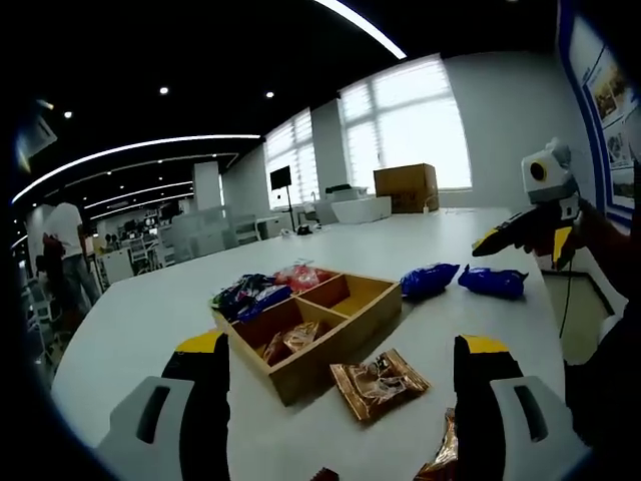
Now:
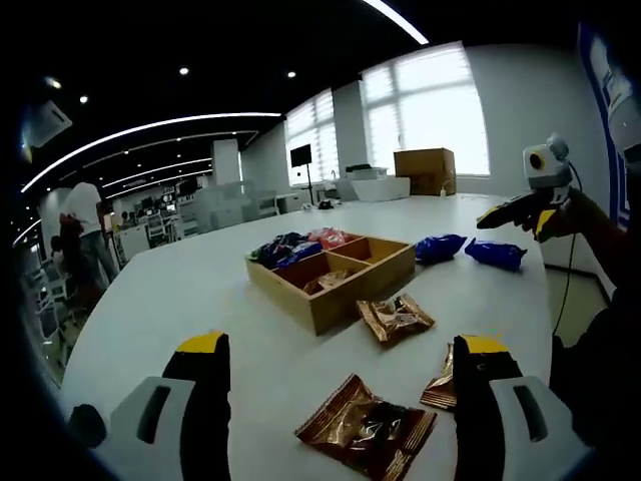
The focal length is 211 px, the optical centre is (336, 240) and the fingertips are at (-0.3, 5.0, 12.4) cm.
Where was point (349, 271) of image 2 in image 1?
[321, 323]
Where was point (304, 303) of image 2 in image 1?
[265, 375]
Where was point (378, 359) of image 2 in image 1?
[358, 437]
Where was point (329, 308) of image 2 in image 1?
[295, 377]
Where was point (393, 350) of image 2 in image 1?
[377, 425]
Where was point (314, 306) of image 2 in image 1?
[277, 378]
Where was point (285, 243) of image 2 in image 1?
[249, 287]
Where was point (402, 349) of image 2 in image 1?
[388, 423]
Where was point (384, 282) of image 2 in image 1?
[365, 332]
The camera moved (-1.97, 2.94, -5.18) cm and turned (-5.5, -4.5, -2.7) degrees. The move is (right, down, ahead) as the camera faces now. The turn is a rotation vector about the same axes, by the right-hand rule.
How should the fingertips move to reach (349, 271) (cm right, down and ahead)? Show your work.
Match in image 1: (321, 323)
Lens distortion: too large to triangulate
Depth ≈ 29.1 cm
Right of the camera = (x − centre x) × depth ÷ focal length = (349 − 336) × 29.1 ÷ 211 = 1.8 cm
Down from the camera = (y − centre y) × depth ÷ focal length = (271 − 240) × 29.1 ÷ 211 = 4.3 cm
Offset = (right, down, depth) − fingertips = (1.8, 4.3, 29.1) − (-0.3, 5.0, 12.4) = (2.1, -0.7, 16.7) cm
If I closed now, would that point be between the fingertips? no
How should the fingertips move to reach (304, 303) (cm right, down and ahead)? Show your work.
Match in image 1: (265, 375)
Lens distortion: too large to triangulate
Depth ≈ 20.5 cm
Right of the camera ≈ -3.2 cm
Down from the camera ≈ 6.3 cm
Offset = (right, down, depth) − fingertips = (-3.2, 6.3, 20.5) − (-0.3, 5.0, 12.4) = (-2.9, 1.3, 8.1) cm
If I closed now, would that point be between the fingertips? no
